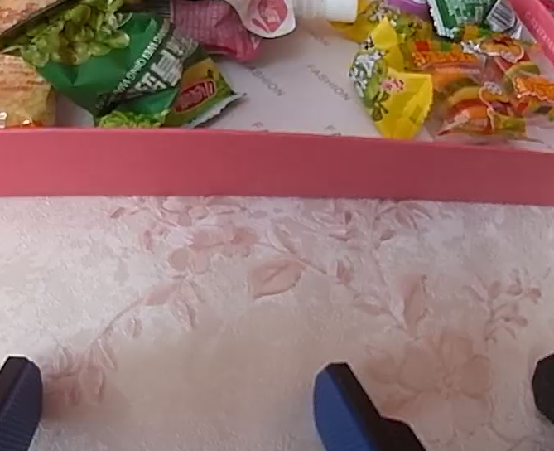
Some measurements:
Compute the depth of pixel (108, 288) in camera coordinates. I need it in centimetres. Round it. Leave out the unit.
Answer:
13
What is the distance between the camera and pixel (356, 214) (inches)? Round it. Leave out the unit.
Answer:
6
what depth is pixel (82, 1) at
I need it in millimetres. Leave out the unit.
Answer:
136
